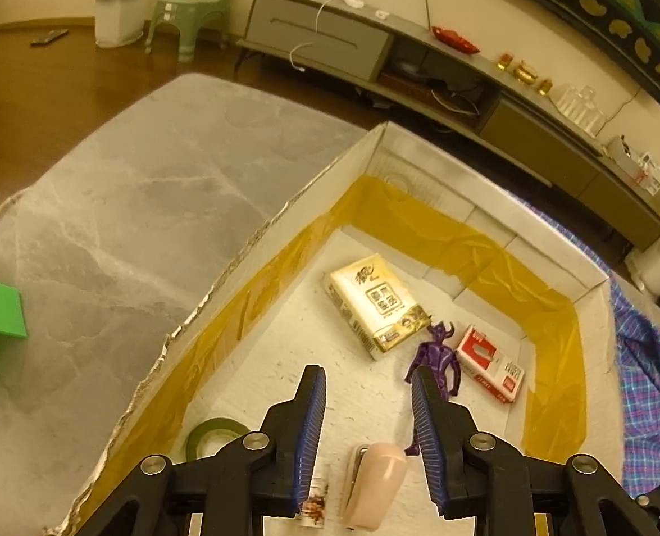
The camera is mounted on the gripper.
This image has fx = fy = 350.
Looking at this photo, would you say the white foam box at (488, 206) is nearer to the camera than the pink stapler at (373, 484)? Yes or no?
no

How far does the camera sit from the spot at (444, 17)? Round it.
approximately 1.23 m

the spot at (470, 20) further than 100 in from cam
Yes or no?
no

